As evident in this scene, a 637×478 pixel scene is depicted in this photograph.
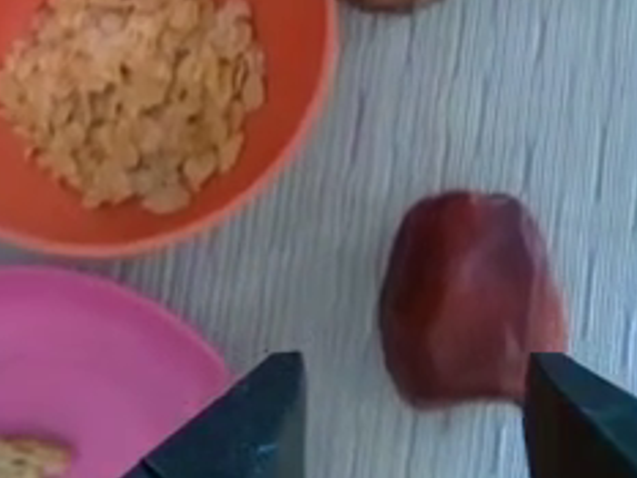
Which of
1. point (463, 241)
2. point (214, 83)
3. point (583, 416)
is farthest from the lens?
point (214, 83)

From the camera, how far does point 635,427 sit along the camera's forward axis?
0.082 meters

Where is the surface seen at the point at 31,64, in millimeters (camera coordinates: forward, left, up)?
(341, 108, 66)

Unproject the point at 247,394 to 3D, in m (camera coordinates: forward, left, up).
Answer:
(0.092, 0.007, -0.016)

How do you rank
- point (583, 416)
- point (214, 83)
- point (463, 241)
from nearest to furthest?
point (583, 416), point (463, 241), point (214, 83)

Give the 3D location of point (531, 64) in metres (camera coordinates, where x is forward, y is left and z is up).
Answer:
(0.362, -0.087, 0.071)

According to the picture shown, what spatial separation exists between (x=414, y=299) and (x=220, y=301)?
84 millimetres

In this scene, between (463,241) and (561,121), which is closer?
(463,241)

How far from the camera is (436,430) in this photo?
33.6 cm

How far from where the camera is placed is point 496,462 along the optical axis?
0.334m

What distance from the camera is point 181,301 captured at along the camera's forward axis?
345mm

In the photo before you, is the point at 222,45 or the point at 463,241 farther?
the point at 222,45

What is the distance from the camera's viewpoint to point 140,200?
33.9cm

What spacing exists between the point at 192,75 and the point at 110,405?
127 millimetres

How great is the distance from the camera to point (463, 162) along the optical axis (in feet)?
1.163

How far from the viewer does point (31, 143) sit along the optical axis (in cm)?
34.1

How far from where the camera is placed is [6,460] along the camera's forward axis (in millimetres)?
321

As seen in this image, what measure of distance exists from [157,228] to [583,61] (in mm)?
185

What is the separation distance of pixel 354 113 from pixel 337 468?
13.9 cm

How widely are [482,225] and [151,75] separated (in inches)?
5.30

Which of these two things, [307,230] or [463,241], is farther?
[307,230]

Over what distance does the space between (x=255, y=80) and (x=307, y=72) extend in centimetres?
4.5

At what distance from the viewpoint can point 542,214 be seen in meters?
0.351
